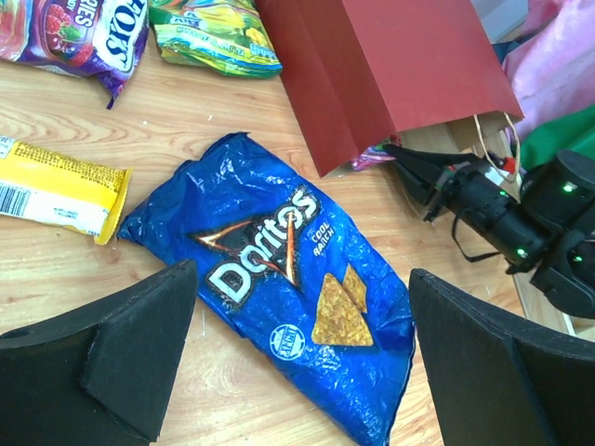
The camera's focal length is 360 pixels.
1. Which direction, right or left, do you sweep the green packet seen at (219, 34) to get it farther from the gripper, as the camera sees it?
left
2. Along the camera's left-right direction, which way would the green packet seen at (219, 34) have to move to get farther from the purple packet seen at (75, 37): right or left?
right
